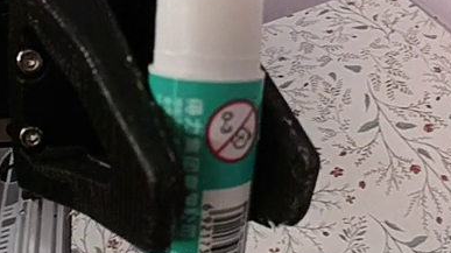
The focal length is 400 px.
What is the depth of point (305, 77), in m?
0.64
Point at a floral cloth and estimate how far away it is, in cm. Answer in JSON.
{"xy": [436, 189], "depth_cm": 41.1}
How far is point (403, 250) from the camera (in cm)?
37.2
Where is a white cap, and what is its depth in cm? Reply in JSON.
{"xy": [209, 26], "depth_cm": 5.7}
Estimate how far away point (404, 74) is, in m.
0.57
